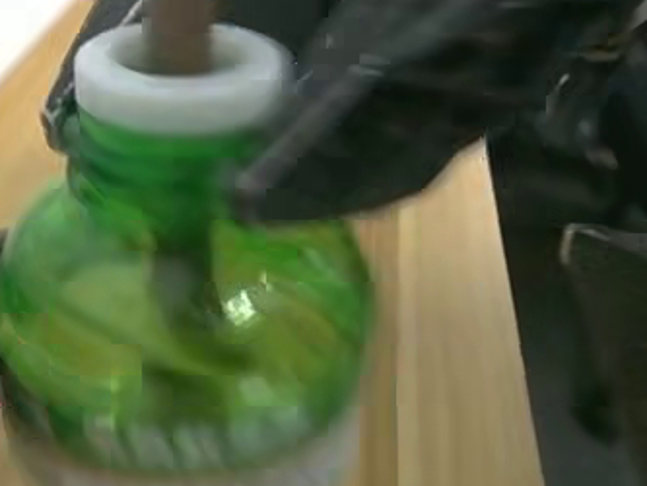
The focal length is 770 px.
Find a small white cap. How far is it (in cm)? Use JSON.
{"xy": [232, 100], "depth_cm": 7.6}
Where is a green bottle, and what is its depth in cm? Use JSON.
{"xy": [103, 300], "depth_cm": 8.0}
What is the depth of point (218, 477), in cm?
8.0
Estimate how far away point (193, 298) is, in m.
0.08
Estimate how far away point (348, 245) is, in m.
0.09
